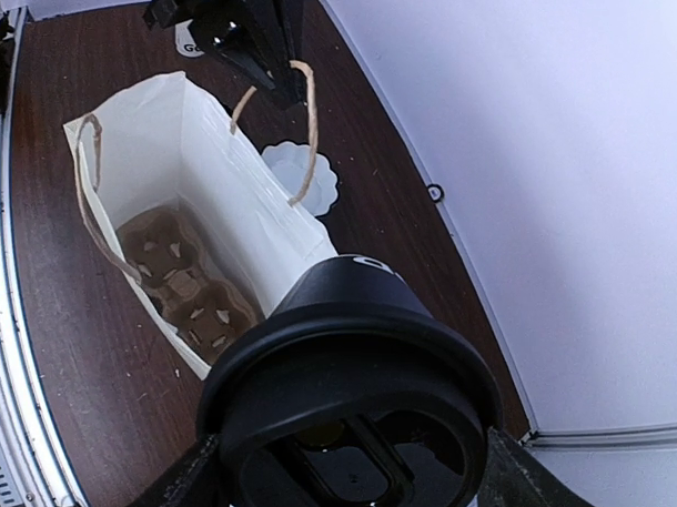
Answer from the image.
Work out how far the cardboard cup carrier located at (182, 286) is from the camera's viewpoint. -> Approximately 45cm
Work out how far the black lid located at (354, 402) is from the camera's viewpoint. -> Approximately 7cm
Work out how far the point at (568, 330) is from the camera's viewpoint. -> Approximately 55cm
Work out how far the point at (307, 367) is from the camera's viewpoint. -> Approximately 8cm
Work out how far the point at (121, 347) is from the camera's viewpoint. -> Approximately 41cm
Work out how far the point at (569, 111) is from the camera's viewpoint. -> Approximately 46cm
